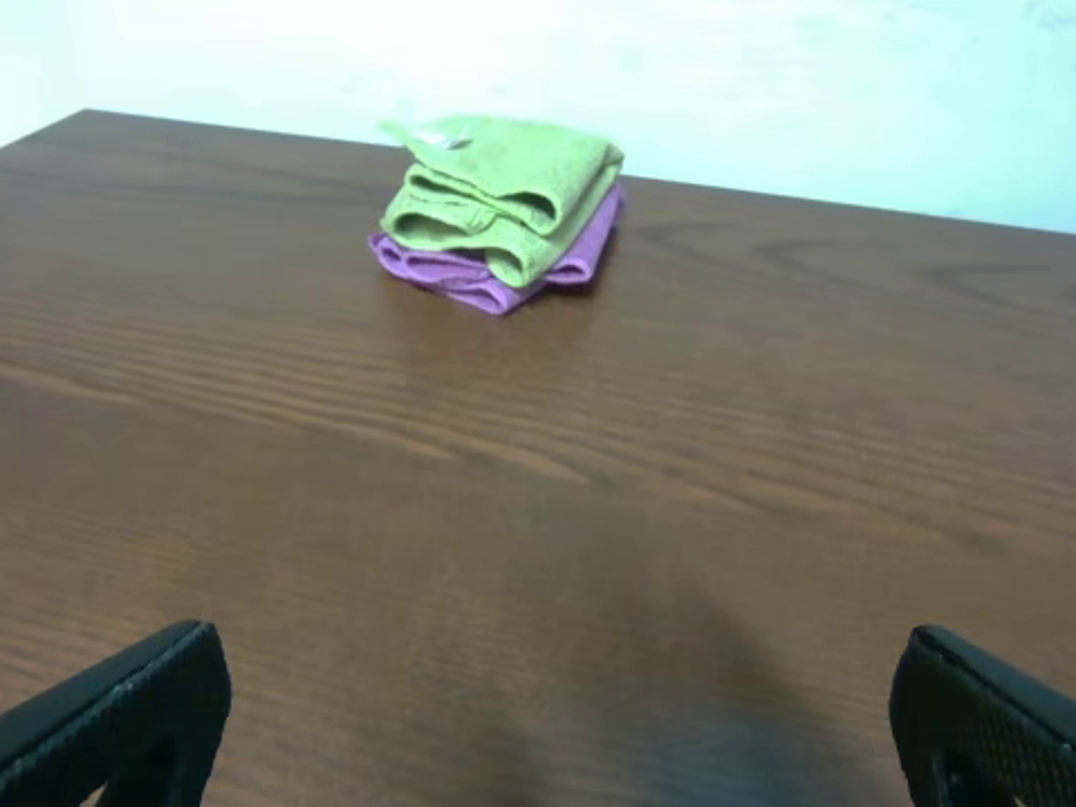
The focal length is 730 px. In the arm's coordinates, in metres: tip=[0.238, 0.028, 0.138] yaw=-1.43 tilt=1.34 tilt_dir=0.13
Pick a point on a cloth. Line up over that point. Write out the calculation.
Cloth: pixel (507, 187)
Spot straight below the gripper: below the picture
Offset right in the picture ≈ -0.024 m
Offset up in the picture ≈ 0.340 m
Picture right, in the arm's axes = (cos(yaw), sin(yaw)) = (cos(-1.43), sin(-1.43)) = (0.140, -0.990)
Picture up, in the arm's axes = (-sin(yaw), cos(yaw)) = (0.990, 0.140)
Move = offset right × picture right + offset up × picture up = -0.024 × (0.140, -0.990) + 0.340 × (0.990, 0.140) = (0.333, 0.071) m
Target = tip + move = (0.238, 0.028) + (0.333, 0.071) = (0.571, 0.099) m
Distance to move = √(0.333² + 0.071²) = 0.340 m
Lined up already (within 0.02 m)? 0.340 ≥ 0.02, so no
